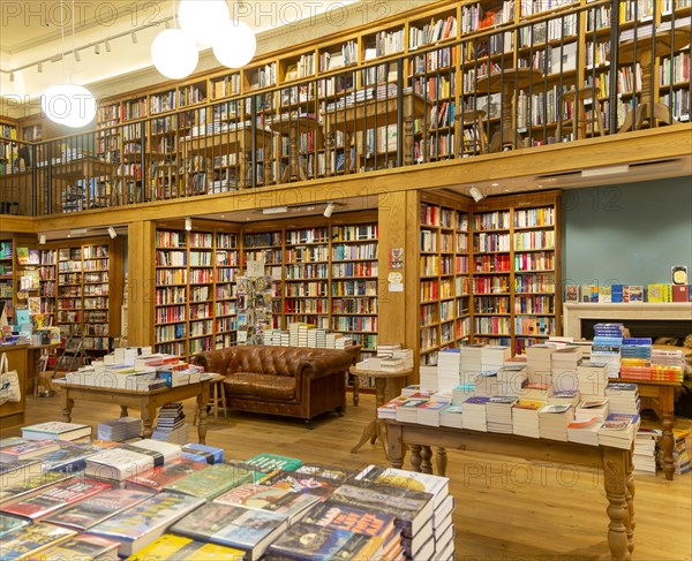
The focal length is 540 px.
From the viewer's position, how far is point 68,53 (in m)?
9.73

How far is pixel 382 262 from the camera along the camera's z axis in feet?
18.3

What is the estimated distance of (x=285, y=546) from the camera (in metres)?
1.21

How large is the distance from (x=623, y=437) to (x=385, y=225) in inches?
136

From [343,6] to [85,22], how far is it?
5331mm

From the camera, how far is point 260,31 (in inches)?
341

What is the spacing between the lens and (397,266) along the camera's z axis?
548 cm

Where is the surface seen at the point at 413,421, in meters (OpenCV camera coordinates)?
(0.37, 0.78, 2.98)

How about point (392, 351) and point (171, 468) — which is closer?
point (171, 468)

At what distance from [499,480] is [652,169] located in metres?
2.93

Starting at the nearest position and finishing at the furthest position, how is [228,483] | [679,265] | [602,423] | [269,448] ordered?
[228,483]
[602,423]
[269,448]
[679,265]

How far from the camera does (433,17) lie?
23.7 feet

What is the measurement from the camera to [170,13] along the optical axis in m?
9.45

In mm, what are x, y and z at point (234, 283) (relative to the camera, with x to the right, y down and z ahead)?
(-1873, 58, 9055)

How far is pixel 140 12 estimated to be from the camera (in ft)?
31.3

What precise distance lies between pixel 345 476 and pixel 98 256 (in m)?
9.60

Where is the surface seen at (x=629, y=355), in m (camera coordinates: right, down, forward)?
(2.24, 0.59, 4.25)

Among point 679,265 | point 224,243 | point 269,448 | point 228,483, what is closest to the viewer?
point 228,483

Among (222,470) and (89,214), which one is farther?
(89,214)

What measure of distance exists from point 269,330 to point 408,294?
239cm

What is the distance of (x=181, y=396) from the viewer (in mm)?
4551

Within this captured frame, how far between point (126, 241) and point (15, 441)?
8.61 meters

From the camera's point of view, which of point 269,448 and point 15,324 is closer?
point 269,448
